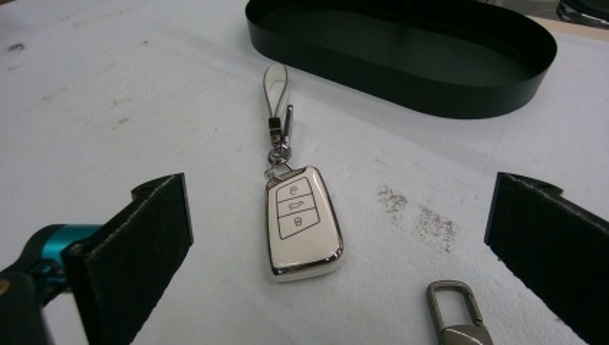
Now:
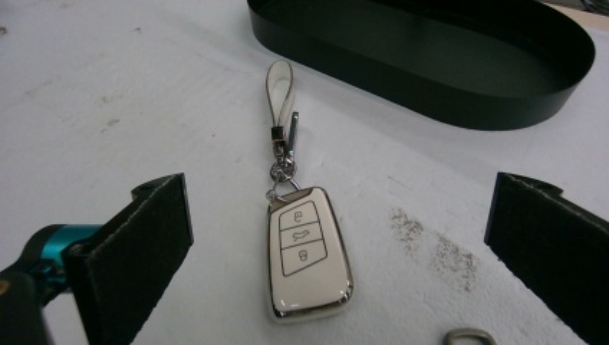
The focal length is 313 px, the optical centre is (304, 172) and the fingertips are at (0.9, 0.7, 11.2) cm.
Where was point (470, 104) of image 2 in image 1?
[447, 94]
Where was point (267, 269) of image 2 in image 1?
[266, 234]
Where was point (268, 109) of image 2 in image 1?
[266, 106]
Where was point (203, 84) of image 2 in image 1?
[205, 86]
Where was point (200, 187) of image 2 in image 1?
[203, 173]
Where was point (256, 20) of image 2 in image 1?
[254, 31]
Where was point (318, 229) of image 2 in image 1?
[311, 199]
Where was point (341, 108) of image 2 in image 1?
[332, 104]
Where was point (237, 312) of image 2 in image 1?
[239, 275]
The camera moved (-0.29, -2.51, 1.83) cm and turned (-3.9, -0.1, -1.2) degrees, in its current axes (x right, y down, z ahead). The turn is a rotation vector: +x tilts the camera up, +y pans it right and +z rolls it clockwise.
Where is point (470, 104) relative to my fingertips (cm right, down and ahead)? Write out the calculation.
Same point in image 1: (447, 94)
Lens distortion: small
Without the rotation = (447, 94) rotated by (3.9, 0.1, 1.2) degrees = (452, 74)
Disparity in y = 74 - 104 = -30 px
Pixels from centre = 74 - 172 = -98 px
Depth = (focal length × move down - pixels from centre × move ahead) / disparity = (313 × (-2.51) - (-98) × 1.83) / (-30) = (-785.63 - (-179.34)) / (-30) = -606.29 / (-30) = 20.2 cm
Right of the camera = (x - centre x) × depth / focal length = (470 - 304) × 20.2 / 313 = 10.7 cm
Down from the camera = (y - centre y) × depth / focal length = (104 - 172) × 20.2 / 313 = -4.4 cm
Offset = (right, down, depth) - fingertips = (10.7, -4.4, 20.2) - (0.9, 0.7, 11.2) = (9.8, -5.1, 9.0) cm
Would the fingertips close on that exact spot? no
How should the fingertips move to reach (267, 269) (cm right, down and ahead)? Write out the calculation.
Same point in image 1: (266, 234)
Lens distortion: small
Without the rotation = (266, 234) rotated by (3.9, 0.1, 1.2) degrees = (266, 211)
Disparity in y = 211 - 269 = -58 px
Pixels from centre = 211 - 172 = 39 px
Depth = (focal length × move down - pixels from centre × move ahead) / disparity = (313 × (-2.51) - 39 × 1.83) / (-58) = (-785.63 - 71.37) / (-58) = -857 / (-58) = 14.8 cm
Right of the camera = (x - centre x) × depth / focal length = (267 - 304) × 14.8 / 313 = -1.7 cm
Down from the camera = (y - centre y) × depth / focal length = (269 - 172) × 14.8 / 313 = 4.6 cm
Offset = (right, down, depth) - fingertips = (-1.7, 4.6, 14.8) - (0.9, 0.7, 11.2) = (-2.6, 3.9, 3.6) cm
Would the fingertips close on that exact spot? no
